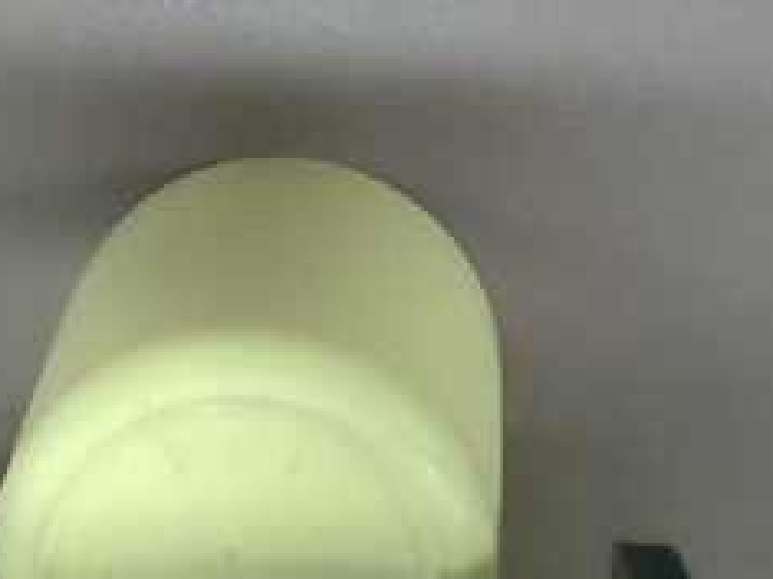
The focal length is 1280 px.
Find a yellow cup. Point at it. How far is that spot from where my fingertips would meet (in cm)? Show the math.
Where the fingertips would meet: pixel (246, 573), depth ≈ 16.4 cm
Yellow cup: pixel (245, 501), depth ≈ 13.4 cm
Ahead = object depth - fingertip depth = 13.4 - 16.4 = -3.0 cm
Right of the fingertips ≈ 0.2 cm
Down from the fingertips ≈ -1.8 cm
Distance = √(ahead² + right² + down²) = √((-3.0)² + 0.2² + (-1.8)²) = 3.5 cm
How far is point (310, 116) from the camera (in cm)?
21.4
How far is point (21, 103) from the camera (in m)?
0.214
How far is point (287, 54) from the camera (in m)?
0.214
